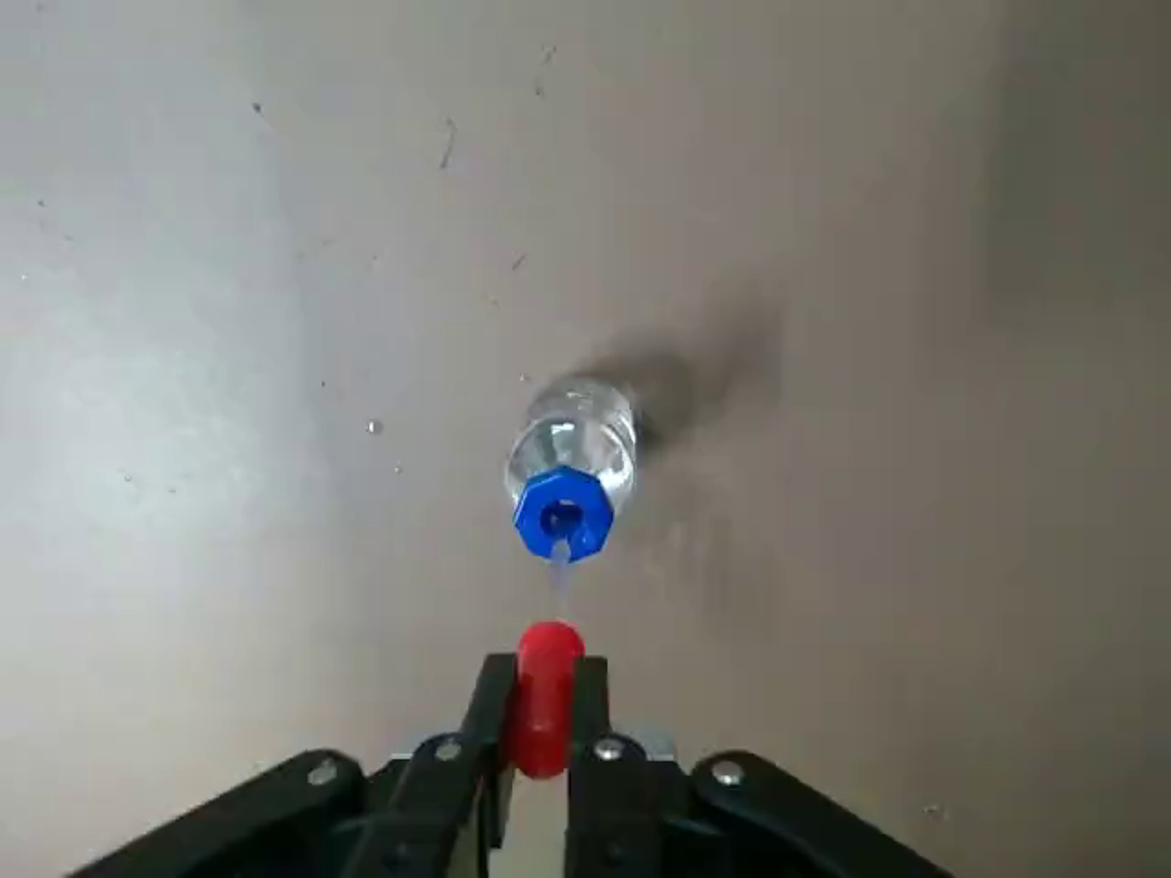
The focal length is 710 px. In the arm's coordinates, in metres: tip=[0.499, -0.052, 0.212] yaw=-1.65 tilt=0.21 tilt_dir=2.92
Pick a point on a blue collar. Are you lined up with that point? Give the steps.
Blue collar: pixel (560, 516)
Where the gripper would land: (549, 690)
Error right in the image ≈ -0.005 m
Error up in the image ≈ -0.009 m, after correcting for the viewing angle (in raw pixels, the point is above the landing spot)
Image right, in the arm's axes = (cos(yaw), sin(yaw)) = (cos(-1.65), sin(-1.65)) = (-0.079, -0.997)
Image up, in the arm's axes = (-sin(yaw), cos(yaw)) = (0.997, -0.079)
Move = error right * image right + error up * image up = -0.005 * (-0.079, -0.997) + (-0.009) * (0.997, -0.079) = (-0.009, 0.006) m
New position = tip + move = (0.499, -0.052) + (-0.009, 0.006) = (0.490, -0.046) m
Distance to move = sqrt((-0.009)^2 + 0.006^2) = 0.011 m
Lined up (within 0.02 m)? 0.011 < 0.02, so yes
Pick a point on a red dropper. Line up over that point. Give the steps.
Red dropper: pixel (544, 695)
Where the gripper would land: (549, 690)
Error right in the image ≈ 0.000 m
Error up in the image ≈ 0.009 m
Image right, in the arm's axes = (cos(yaw), sin(yaw)) = (cos(-1.65), sin(-1.65)) = (-0.079, -0.997)
Image up, in the arm's axes = (-sin(yaw), cos(yaw)) = (0.997, -0.079)
Move = error right * image right + error up * image up = 0.000 * (-0.079, -0.997) + 0.009 * (0.997, -0.079) = (0.009, -0.001) m
New position = tip + move = (0.499, -0.052) + (0.009, -0.001) = (0.508, -0.053) m
Distance to move = sqrt(0.009^2 + (-0.001)^2) = 0.009 m
Lined up to begin with (within 0.02 m)? 0.009 < 0.02, so yes
